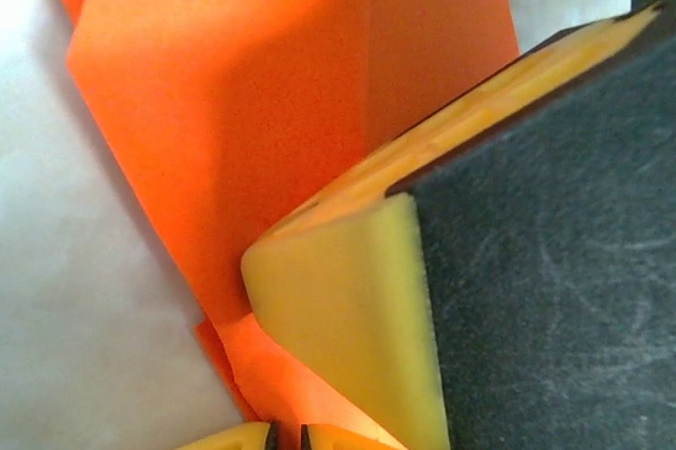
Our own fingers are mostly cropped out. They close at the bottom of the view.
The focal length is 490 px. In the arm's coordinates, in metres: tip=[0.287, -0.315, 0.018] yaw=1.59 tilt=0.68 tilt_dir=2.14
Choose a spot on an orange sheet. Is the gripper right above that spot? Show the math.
Orange sheet: at (237, 86)
Spot straight below the gripper: (284, 442)
Offset right in the image: about -0.010 m
Offset up in the image: about 0.066 m
Image right, in the arm's axes = (cos(yaw), sin(yaw)) = (cos(1.59), sin(1.59)) = (-0.019, 1.000)
Image up, in the arm's axes = (-sin(yaw), cos(yaw)) = (-1.000, -0.019)
Move = offset right * image right + offset up * image up = -0.010 * (-0.019, 1.000) + 0.066 * (-1.000, -0.019) = (-0.066, -0.011) m
Target = tip + move = (0.287, -0.315) + (-0.066, -0.011) = (0.221, -0.326) m
Length of the move = sqrt((-0.066)^2 + (-0.011)^2) = 0.067 m
Lined up (within 0.02 m)? 0.067 >= 0.02, so no
